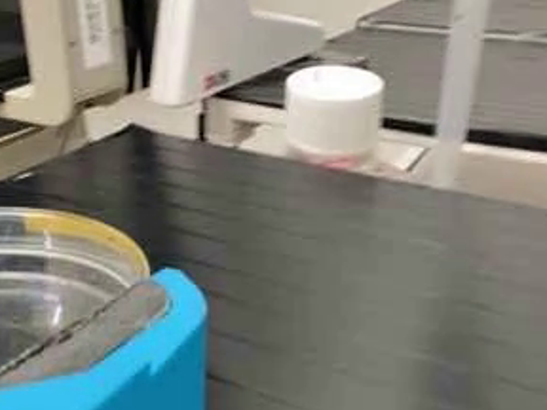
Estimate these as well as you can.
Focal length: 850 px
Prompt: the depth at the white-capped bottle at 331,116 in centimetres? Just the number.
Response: 35.7

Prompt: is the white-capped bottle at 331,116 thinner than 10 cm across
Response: Yes

